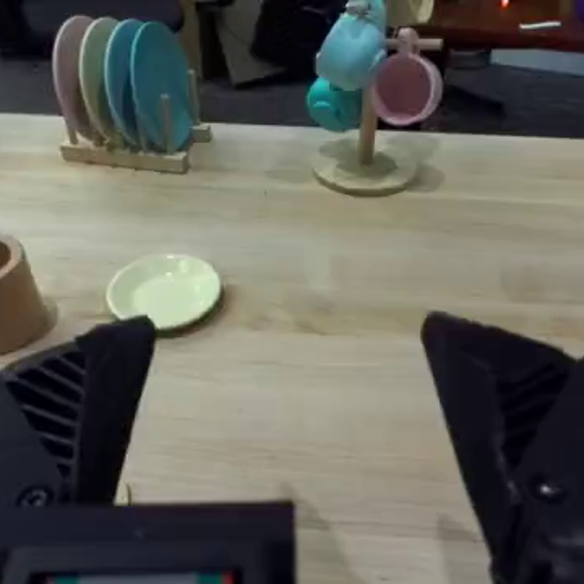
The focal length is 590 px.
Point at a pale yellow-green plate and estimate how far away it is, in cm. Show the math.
Location: (167, 289)
Opposite edges: (107, 292), (221, 292)
Size in pixels = 221 − 107 = 114 px
Physical size ≈ 8.0 cm
Distance = focal length × physical size ÷ size in pixels = 590 × 8.0 ÷ 114 = 41.4 cm
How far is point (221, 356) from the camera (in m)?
0.385
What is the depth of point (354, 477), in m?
0.318
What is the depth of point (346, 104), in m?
0.525
